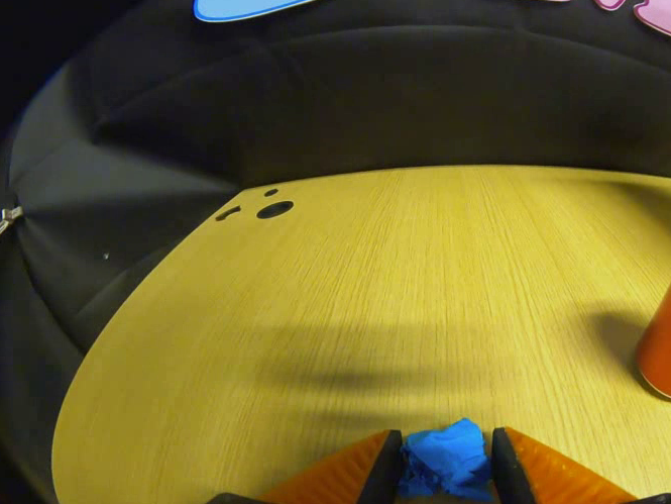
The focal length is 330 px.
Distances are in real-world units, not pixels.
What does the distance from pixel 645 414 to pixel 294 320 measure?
0.795 feet

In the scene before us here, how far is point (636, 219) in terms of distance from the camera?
0.253 metres

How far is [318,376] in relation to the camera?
0.184 metres

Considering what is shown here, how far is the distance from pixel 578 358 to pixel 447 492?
119mm

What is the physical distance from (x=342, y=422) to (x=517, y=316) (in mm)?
136

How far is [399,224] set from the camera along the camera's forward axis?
327 mm

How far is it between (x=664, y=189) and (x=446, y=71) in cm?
40.1

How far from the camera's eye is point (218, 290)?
300 millimetres

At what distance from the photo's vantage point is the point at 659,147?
0.277 m

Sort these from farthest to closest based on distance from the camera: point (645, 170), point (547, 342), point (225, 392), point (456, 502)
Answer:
point (645, 170) > point (225, 392) > point (547, 342) > point (456, 502)

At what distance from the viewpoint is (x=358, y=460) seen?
0.333 ft

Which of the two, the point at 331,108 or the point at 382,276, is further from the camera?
the point at 331,108

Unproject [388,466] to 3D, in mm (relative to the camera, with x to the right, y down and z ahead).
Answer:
(14, 93, 99)

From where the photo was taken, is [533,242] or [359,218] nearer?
[533,242]

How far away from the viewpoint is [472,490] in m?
0.090

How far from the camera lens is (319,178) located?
0.512m

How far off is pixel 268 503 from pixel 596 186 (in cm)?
50.8

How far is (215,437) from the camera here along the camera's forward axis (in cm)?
15.9

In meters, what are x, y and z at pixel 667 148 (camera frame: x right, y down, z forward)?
(0.457, -0.216, 0.267)

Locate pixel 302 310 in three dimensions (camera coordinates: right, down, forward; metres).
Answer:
(-0.027, 0.049, 0.243)

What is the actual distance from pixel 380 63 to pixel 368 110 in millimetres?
79

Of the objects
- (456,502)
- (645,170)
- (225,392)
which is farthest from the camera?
(645,170)

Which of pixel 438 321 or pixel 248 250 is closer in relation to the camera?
pixel 438 321
